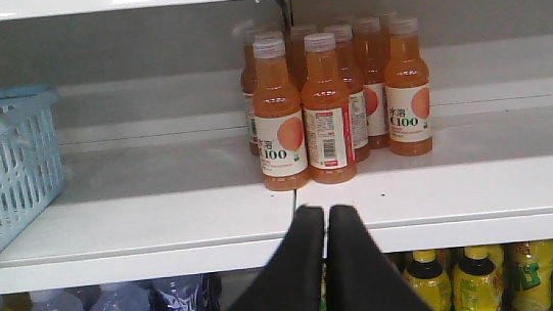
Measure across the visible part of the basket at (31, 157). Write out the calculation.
True size ~ 19.1 cm
Opposite edges: (31, 86), (31, 220)
Size in the image = 220 - 86 = 134 px
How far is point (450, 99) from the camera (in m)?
0.881
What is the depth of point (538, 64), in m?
0.864
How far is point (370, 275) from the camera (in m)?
0.085
